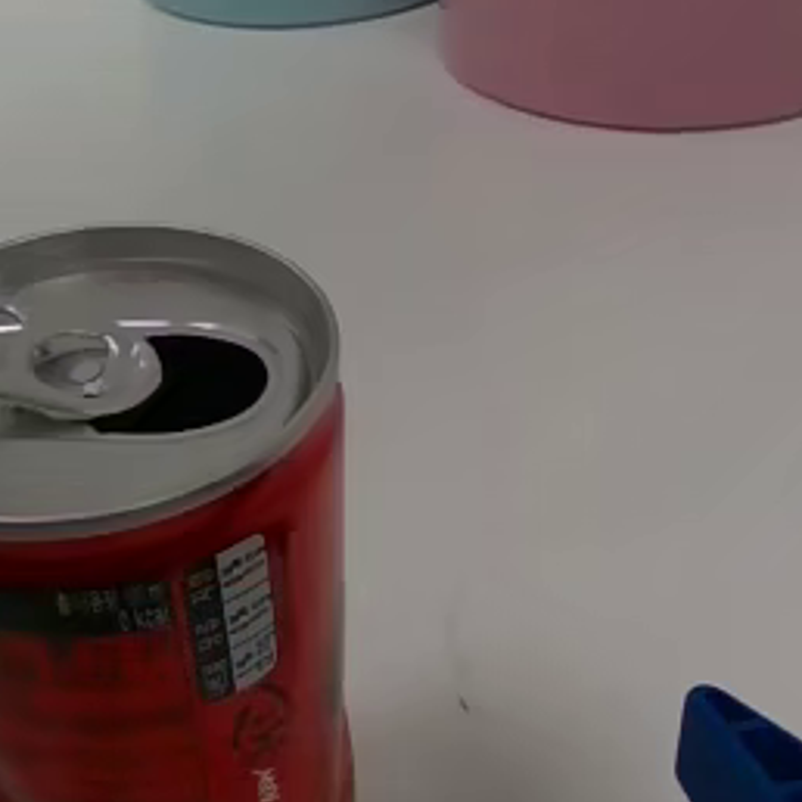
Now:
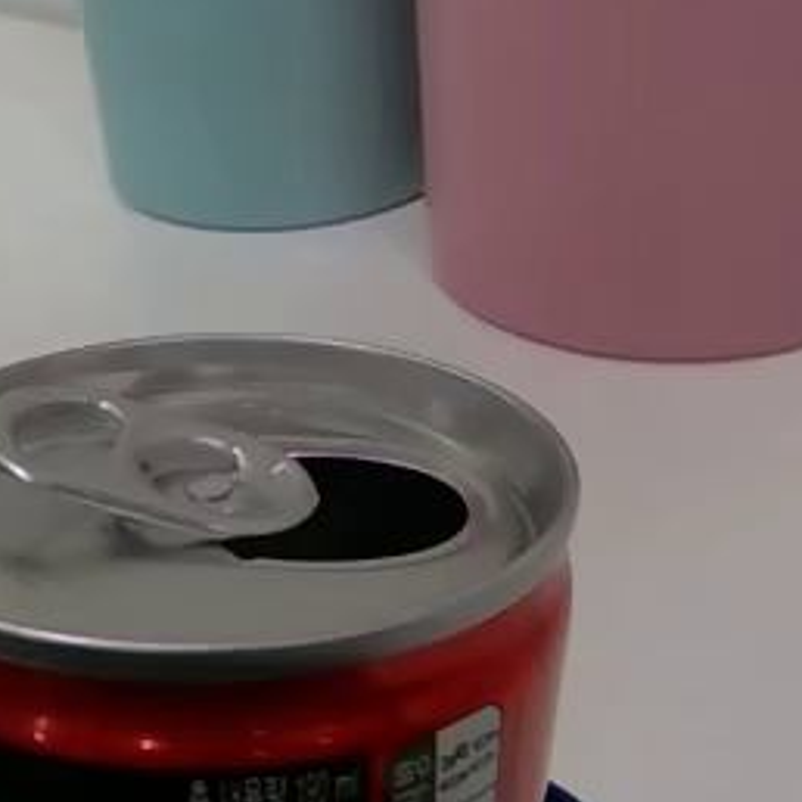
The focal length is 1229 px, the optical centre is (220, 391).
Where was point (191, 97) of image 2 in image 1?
out of view
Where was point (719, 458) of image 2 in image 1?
[700, 208]
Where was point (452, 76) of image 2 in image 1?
out of view
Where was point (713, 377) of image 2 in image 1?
[701, 145]
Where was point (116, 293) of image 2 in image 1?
[143, 81]
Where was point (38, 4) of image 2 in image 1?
out of view
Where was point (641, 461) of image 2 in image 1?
[628, 210]
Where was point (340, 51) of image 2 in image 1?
out of view
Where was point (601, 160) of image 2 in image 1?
out of view
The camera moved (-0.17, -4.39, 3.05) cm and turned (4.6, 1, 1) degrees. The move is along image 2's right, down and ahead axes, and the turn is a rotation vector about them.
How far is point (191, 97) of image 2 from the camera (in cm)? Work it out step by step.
Same point in image 1: out of view, so can't triangulate
Estimated depth ≈ 44.1 cm
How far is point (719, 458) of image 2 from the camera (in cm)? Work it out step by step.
Same point in image 1: (700, 208)
Lens distortion: small
With the camera's turn undone = (700, 208) rotated by (-4.6, -1, -1) degrees = (669, 301)
Shift in y = 301 − 458 = -157 px
Pixels from centre = 301 − 391 = -90 px
Depth = (focal length × move down − pixels from centre × move ahead) / shift = (1229 × (-4.39) − (-90) × 3.05) / (-157) = (-5395.31 − (-274.5)) / (-157) = -5120.81 / (-157) = 32.6 cm
